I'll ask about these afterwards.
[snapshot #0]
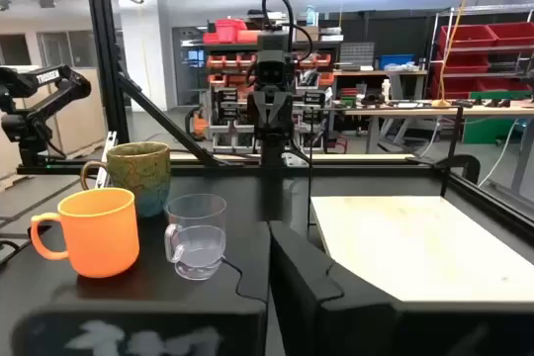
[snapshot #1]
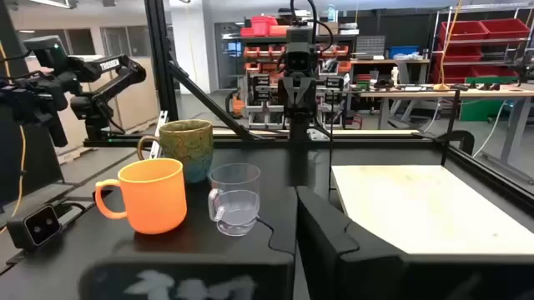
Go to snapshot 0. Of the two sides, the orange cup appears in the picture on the left.
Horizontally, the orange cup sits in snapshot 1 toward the left.
